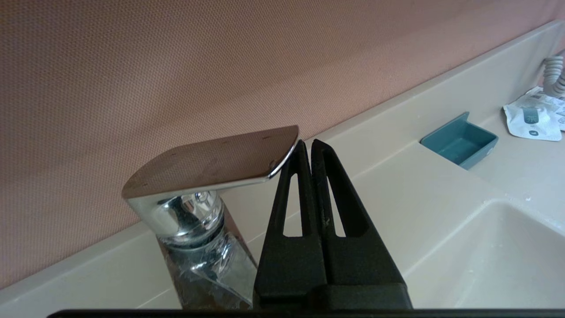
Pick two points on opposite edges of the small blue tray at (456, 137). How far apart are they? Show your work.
Actual size ≈ 7.0 cm
Edges: (442, 126), (481, 159)
Apparent size = sqrt((481 - 442)^2 + (159 - 126)^2) = 51 px
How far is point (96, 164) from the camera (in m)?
0.21
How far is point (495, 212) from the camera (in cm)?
30.5
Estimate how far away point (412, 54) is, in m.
0.34
